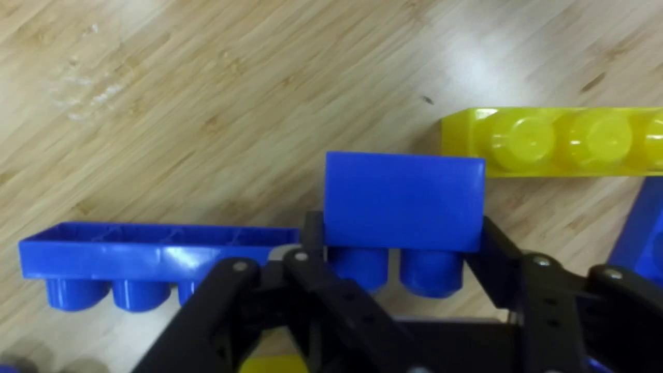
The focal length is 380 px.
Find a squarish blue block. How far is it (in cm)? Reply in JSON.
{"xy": [404, 200], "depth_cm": 15.0}
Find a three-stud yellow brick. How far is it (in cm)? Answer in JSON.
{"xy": [535, 141], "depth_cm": 15.2}
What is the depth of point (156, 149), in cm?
19.9
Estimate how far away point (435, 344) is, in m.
0.087
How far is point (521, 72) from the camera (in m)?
0.206
